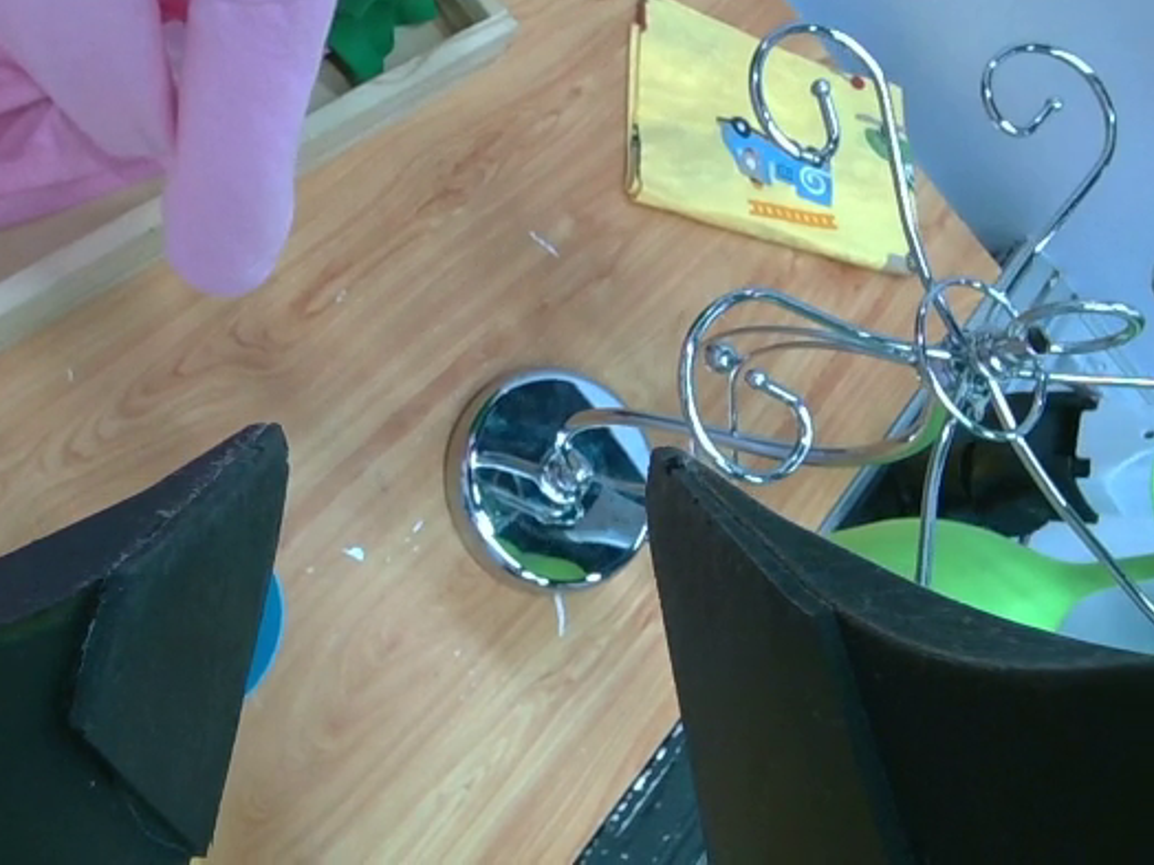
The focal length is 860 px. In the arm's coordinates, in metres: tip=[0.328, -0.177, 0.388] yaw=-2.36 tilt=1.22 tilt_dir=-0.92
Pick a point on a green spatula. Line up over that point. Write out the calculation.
Green spatula: pixel (983, 568)
Spot straight below the gripper: (242, 574)
Gap right in the image ≈ 0.255 m
Gap up in the image ≈ -0.003 m
Image right, in the arm's axes = (cos(yaw), sin(yaw)) = (cos(-2.36), sin(-2.36)) = (-0.710, -0.704)
Image up, in the arm's axes = (-sin(yaw), cos(yaw)) = (0.704, -0.710)
Move = gap right * image right + gap up * image up = 0.255 * (-0.710, -0.704) + (-0.003) * (0.704, -0.710) = (-0.183, -0.177) m
New position = tip + move = (0.328, -0.177) + (-0.183, -0.177) = (0.145, -0.354) m
Distance to move = sqrt((-0.183)^2 + (-0.177)^2) = 0.255 m
Lined up before moving (within 0.02 m)? 0.255 >= 0.02, so no
